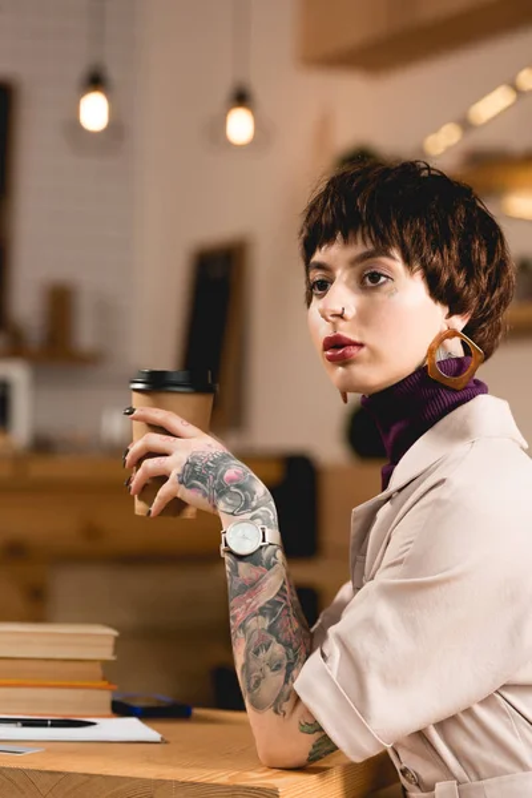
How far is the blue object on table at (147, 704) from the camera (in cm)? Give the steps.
Edges: (111, 705), (192, 709)
Actual size ≈ 10.9 cm
Size in pixels = sqrt((192 - 111)^2 + (709 - 705)^2) = 81 px
Focal length ≈ 1360 px
Depth = focal length * actual size / size in pixels = 1360 * 10.9 / 81 = 183.0 cm
